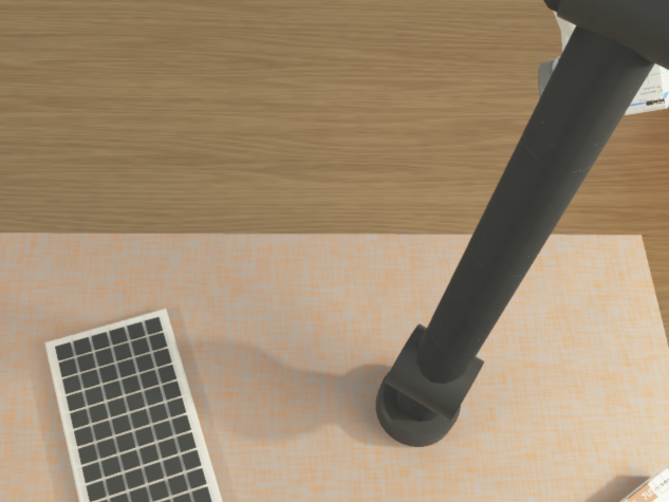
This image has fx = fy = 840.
Estimate the real-world distance between pixel (x=587, y=8) and pixel (x=158, y=345). Measure in millimetres.
589
which one closer to camera, pixel (x=158, y=345) or pixel (x=550, y=85)?
pixel (x=550, y=85)
Could you estimate how far pixel (x=193, y=109) is from the camera? Measure in millimetres.
2005
Pixel (x=122, y=483) — depth? Measure in millimetres.
815
Give me the difference in range between pixel (x=644, y=261) and pixel (x=116, y=496), the first being farther. Measure in millimetres.
193
distance camera pixel (x=587, y=8)
Measure in millimetres.
445
Using depth, how far is pixel (x=550, y=85) from pixel (x=644, y=261)? Measure in millimetres.
556
distance from pixel (x=122, y=483) to pixel (x=116, y=496)? Measure in millimetres.
13
